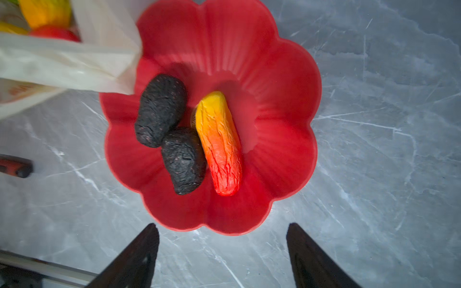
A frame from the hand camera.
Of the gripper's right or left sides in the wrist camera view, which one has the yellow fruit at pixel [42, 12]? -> left
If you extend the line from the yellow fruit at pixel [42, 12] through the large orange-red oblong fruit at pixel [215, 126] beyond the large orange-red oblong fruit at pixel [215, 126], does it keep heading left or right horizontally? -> right
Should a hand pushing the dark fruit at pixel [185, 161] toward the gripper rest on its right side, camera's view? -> no
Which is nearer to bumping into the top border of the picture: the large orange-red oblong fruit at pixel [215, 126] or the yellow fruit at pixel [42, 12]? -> the yellow fruit
